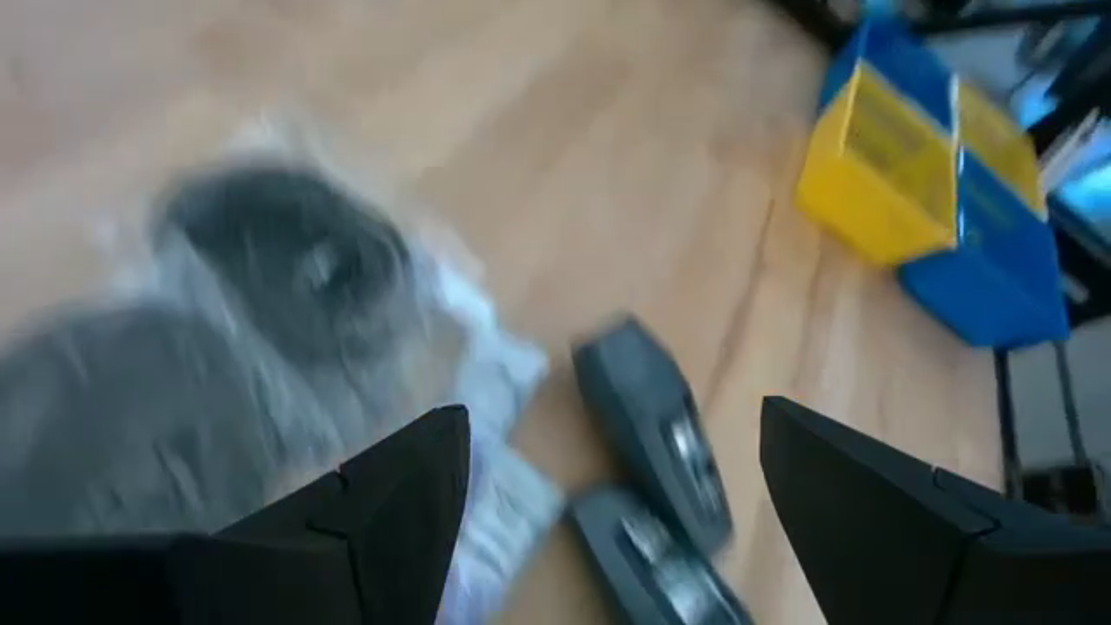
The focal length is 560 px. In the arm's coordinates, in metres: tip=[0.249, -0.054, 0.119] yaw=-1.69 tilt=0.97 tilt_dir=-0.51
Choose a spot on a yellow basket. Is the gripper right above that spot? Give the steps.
Yellow basket: at (877, 183)
Where the gripper would land: (418, 522)
Gap right in the image ≈ 0.267 m
Gap up in the image ≈ 0.230 m
Image right, in the arm's axes = (cos(yaw), sin(yaw)) = (cos(-1.69), sin(-1.69)) = (-0.119, -0.993)
Image up, in the arm's axes = (-sin(yaw), cos(yaw)) = (0.993, -0.119)
Move = gap right × image right + gap up × image up = 0.267 × (-0.119, -0.993) + 0.230 × (0.993, -0.119) = (0.197, -0.293) m
Goal = tip + move = (0.249, -0.054) + (0.197, -0.293) = (0.446, -0.347) m
Distance to move = √(0.197² + (-0.293)²) = 0.353 m
Lined up (within 0.02 m)? 0.353 ≥ 0.02, so no
